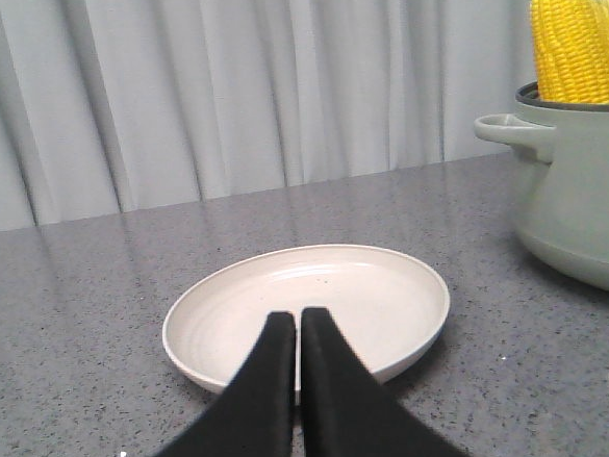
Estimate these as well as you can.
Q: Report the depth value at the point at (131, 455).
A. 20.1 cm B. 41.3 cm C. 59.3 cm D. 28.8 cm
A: D. 28.8 cm
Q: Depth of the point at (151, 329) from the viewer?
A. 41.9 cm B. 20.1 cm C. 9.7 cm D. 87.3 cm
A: A. 41.9 cm
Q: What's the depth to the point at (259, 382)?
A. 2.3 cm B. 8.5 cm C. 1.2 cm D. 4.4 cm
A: B. 8.5 cm
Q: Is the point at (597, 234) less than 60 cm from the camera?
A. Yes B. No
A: A. Yes
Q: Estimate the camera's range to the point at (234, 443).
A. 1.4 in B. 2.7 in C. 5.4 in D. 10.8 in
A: B. 2.7 in
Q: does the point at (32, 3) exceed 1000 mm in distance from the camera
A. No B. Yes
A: A. No
